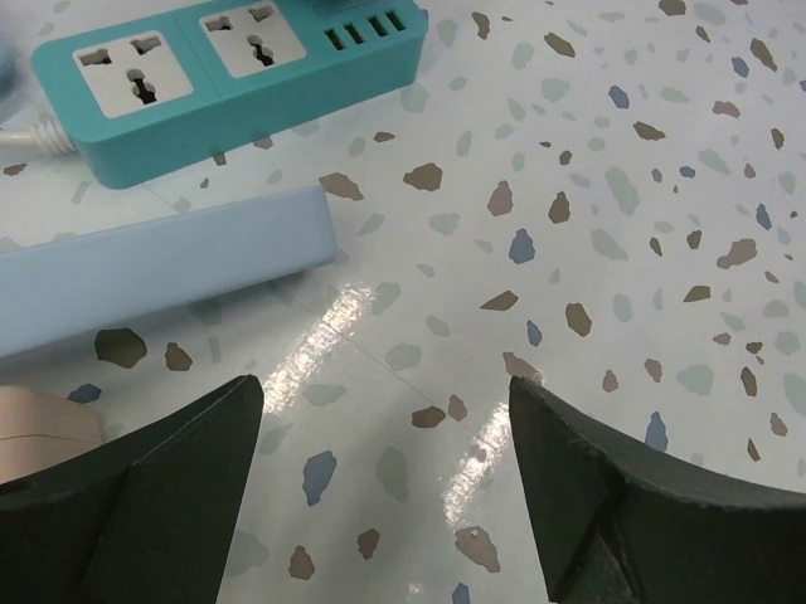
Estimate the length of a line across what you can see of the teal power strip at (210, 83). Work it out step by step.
True span ~ 15.3 cm
Opposite edges: (61, 121), (426, 29)
Span in pixels = sqrt((426 - 61)**2 + (121 - 29)**2) = 376 px
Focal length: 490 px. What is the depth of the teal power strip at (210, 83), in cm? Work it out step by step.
Depth = focal length * true span / span in pixels = 490 * 15.3 / 376 = 19.9 cm
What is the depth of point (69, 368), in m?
0.177
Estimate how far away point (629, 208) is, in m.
0.253
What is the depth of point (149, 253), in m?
0.143
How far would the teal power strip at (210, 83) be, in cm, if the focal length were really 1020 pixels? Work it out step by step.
Depth = focal length * true span / span in pixels = 1020 * 15.3 / 376 = 41.5 cm
